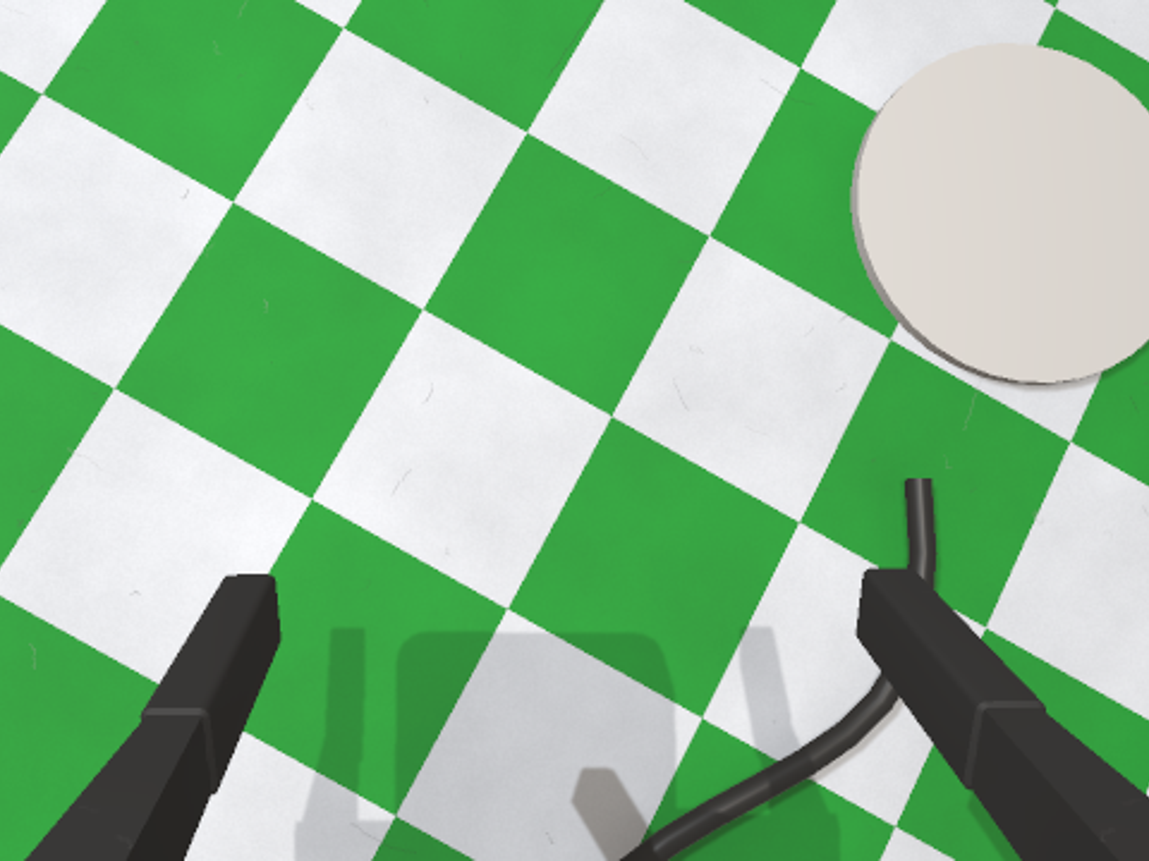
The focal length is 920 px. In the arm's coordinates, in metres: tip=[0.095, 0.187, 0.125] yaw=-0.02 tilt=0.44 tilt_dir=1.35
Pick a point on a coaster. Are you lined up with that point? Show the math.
Coaster: at (1020, 214)
Going straight down, the gripper lands at: (499, 578)
Offset right in the image ≈ 0.150 m
Offset up in the image ≈ 0.100 m
Image right, in the arm's axes = (cos(yaw), sin(yaw)) = (cos(-0.02), sin(-0.02)) = (1.000, -0.020)
Image up, in the arm's axes = (-sin(yaw), cos(yaw)) = (0.020, 1.000)
Move = offset right * image right + offset up * image up = 0.150 * (1.000, -0.020) + 0.100 * (0.020, 1.000) = (0.152, 0.097) m
Target = tip + move = (0.095, 0.187) + (0.152, 0.097) = (0.247, 0.284) m
Distance to move = sqrt(0.152^2 + 0.097^2) = 0.180 m
Lined up (within 0.02 m)? 0.180 >= 0.02, so no
